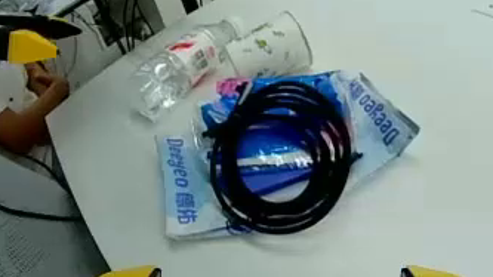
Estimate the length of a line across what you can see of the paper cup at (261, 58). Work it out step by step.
True size ≈ 8.0 cm
Endpoints: (238, 72), (304, 34)
Size in pixels = √((304 - 238)² + (72 - 34)²) = 76 px
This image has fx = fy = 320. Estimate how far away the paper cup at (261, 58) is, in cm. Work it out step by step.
Depth = focal length × true size / size in pixels = 320 × 8.0 / 76 = 33.7 cm
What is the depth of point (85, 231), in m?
0.273
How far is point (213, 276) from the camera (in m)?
0.207
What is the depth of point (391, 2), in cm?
44.9
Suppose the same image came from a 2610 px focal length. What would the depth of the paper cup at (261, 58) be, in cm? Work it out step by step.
Depth = focal length × true size / size in pixels = 2610 × 8.0 / 76 = 274.7 cm
